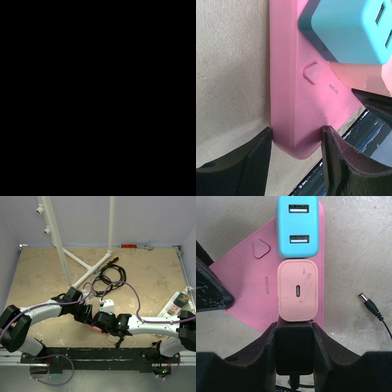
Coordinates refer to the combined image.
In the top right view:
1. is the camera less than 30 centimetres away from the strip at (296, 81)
Yes.
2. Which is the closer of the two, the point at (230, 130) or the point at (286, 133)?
The point at (286, 133).
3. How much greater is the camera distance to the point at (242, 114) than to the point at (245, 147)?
Around 5.1 centimetres.
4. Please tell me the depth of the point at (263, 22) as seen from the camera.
Around 13.3 centimetres.
